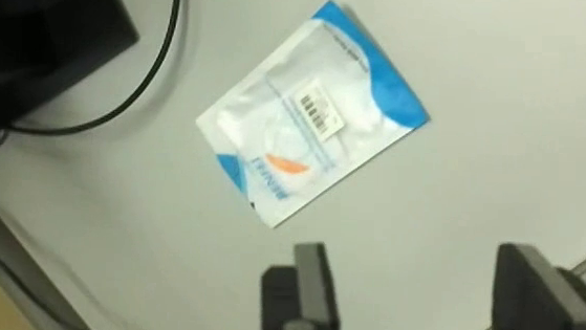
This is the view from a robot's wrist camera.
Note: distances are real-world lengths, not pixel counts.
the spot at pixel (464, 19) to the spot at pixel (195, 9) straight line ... 0.27 meters
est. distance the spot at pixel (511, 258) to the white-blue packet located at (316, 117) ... 0.57 meters
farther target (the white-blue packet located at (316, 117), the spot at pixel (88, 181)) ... the spot at pixel (88, 181)
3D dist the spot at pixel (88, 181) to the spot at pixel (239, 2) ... 0.29 meters
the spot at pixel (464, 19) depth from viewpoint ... 0.65 meters
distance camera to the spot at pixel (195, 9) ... 0.77 meters
